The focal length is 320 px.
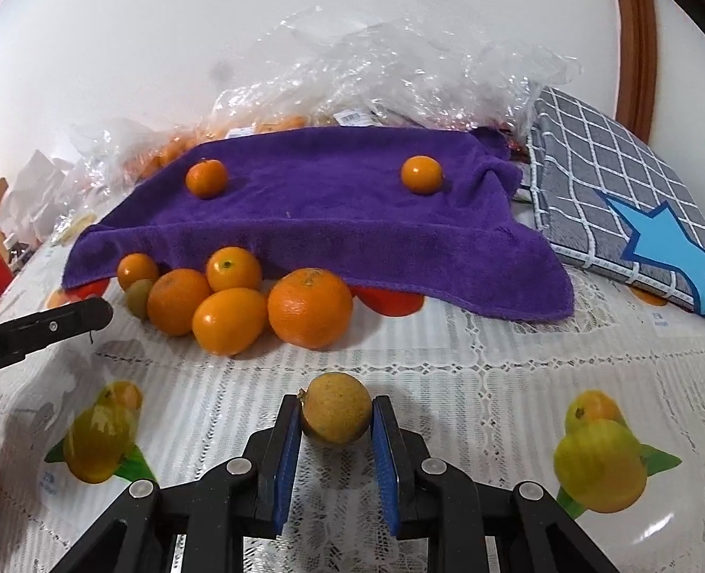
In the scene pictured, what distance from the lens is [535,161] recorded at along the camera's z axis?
10.32 inches

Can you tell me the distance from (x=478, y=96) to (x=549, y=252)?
25.4 centimetres

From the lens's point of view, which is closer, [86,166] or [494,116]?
[494,116]

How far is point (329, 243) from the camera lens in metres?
0.175

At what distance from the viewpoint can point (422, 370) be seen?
0.142 m

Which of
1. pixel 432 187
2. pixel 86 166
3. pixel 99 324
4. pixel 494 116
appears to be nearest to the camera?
pixel 99 324

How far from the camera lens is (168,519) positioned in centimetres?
5.3

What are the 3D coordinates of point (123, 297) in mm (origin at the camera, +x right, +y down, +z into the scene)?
(-173, 4, 202)

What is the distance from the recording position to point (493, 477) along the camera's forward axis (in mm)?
101

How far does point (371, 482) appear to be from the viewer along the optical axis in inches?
4.13

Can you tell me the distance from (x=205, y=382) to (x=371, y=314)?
0.093 m

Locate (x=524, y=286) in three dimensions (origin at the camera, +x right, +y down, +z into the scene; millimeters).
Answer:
(88, -2, 150)

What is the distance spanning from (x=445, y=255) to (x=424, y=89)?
304 millimetres

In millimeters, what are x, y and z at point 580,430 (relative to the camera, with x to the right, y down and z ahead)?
(105, 61, 109)

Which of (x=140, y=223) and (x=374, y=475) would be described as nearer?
(x=374, y=475)

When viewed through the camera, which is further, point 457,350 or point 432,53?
point 432,53

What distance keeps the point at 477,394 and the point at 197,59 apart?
600 millimetres

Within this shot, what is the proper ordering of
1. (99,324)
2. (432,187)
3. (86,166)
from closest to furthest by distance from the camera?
(99,324), (432,187), (86,166)

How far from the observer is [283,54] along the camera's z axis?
375mm

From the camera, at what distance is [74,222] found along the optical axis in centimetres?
32.1

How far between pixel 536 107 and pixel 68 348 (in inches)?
19.76

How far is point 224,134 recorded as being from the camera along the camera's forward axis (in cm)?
40.5

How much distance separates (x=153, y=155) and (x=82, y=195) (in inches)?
4.83
